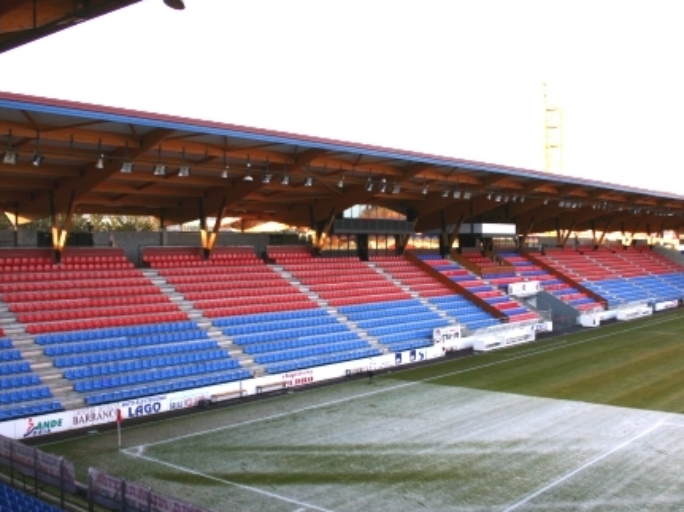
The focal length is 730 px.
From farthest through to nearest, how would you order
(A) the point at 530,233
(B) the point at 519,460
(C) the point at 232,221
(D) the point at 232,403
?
(A) the point at 530,233 → (C) the point at 232,221 → (D) the point at 232,403 → (B) the point at 519,460

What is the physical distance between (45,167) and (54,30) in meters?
15.6

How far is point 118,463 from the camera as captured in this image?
16.4 m

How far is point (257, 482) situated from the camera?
15.1 meters

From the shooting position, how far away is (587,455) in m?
16.9

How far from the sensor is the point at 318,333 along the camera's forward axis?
29.1 meters

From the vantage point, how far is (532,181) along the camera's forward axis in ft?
136

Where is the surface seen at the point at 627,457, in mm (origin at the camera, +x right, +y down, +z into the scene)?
(6494, 4583, 16672)

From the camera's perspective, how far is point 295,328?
28.8 m

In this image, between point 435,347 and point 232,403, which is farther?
point 435,347

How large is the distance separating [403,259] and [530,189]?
8.43 meters

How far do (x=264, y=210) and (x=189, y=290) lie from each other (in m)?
10.9

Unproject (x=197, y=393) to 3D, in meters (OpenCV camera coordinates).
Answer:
(-4.43, 4.23, 22.27)

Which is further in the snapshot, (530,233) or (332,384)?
(530,233)

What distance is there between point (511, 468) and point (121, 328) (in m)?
13.9

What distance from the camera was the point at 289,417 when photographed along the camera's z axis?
68.5 ft

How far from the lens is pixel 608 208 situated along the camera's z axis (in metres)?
54.7

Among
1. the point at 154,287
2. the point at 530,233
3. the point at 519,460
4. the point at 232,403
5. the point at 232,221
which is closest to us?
the point at 519,460

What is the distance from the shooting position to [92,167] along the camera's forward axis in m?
24.4

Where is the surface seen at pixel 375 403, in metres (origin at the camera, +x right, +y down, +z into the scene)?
(1.04, 4.62, 22.83)

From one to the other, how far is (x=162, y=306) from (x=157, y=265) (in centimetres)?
332

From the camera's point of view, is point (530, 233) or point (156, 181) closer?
point (156, 181)

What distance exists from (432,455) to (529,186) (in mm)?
27999
